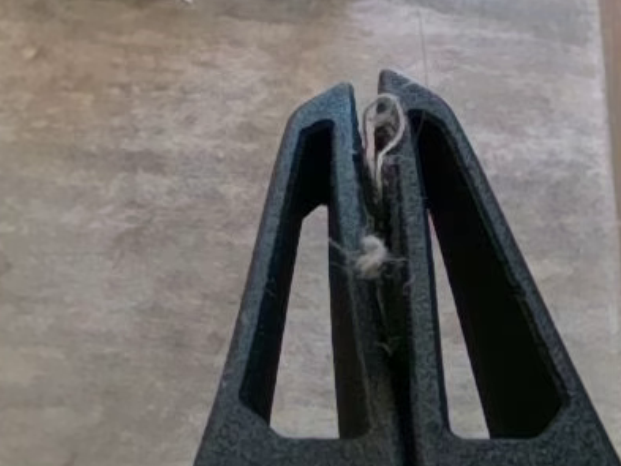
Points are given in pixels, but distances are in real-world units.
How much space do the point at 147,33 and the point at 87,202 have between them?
12.94 inches

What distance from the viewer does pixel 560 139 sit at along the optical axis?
1441 millimetres

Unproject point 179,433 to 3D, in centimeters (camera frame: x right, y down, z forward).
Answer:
(-15.3, 22.9, 118.5)

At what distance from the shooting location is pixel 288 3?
1601mm

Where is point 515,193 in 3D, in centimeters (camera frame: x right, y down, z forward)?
(26.9, -5.4, 137.0)

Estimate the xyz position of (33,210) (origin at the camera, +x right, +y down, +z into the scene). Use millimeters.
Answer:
(-373, -30, 1360)

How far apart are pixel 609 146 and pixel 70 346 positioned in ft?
2.562

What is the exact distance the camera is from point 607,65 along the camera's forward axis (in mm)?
1537

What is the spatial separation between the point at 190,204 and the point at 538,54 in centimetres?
57.9

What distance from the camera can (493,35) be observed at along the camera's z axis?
1.563 m

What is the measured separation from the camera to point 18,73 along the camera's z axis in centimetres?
150.9

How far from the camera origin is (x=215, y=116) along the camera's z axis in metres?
1.461

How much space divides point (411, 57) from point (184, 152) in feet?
1.128

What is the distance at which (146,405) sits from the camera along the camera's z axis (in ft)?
3.934

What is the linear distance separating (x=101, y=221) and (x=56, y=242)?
6.5cm

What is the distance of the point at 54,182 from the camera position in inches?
54.69

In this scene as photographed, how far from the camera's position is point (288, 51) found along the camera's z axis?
1540mm
